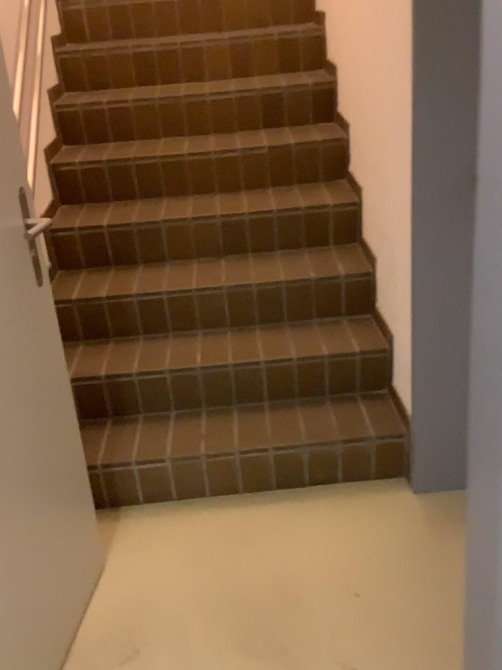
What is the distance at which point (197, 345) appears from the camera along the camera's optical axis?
2.72 meters

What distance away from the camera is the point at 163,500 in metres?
2.47

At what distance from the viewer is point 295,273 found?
2.84 m

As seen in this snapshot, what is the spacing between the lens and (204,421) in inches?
101

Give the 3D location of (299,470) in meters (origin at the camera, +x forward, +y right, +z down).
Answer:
(2.46, 0.15, 0.42)

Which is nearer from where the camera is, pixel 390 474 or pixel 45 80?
pixel 390 474

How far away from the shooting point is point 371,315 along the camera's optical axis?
9.29ft

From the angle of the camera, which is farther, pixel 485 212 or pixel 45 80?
pixel 45 80

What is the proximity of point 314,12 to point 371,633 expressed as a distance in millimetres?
2799

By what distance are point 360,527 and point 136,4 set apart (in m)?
2.66

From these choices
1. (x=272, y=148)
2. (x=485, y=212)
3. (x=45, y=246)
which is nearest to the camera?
(x=485, y=212)

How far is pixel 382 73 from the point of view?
228cm

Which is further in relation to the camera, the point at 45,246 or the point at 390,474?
the point at 45,246

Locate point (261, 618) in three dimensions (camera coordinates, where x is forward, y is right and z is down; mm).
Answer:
(2002, 27, 712)

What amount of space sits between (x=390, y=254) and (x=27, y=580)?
1.42m

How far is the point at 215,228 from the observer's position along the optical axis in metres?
3.01

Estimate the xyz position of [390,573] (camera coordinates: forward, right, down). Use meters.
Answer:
(2.10, 0.37, 0.63)

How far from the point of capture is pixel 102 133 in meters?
3.34

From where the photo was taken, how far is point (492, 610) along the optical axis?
1.02m

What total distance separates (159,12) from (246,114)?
0.81 metres

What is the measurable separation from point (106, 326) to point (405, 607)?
1.41 meters

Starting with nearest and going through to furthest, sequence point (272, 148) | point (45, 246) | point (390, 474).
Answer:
point (390, 474)
point (45, 246)
point (272, 148)

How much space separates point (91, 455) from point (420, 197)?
1.26 meters
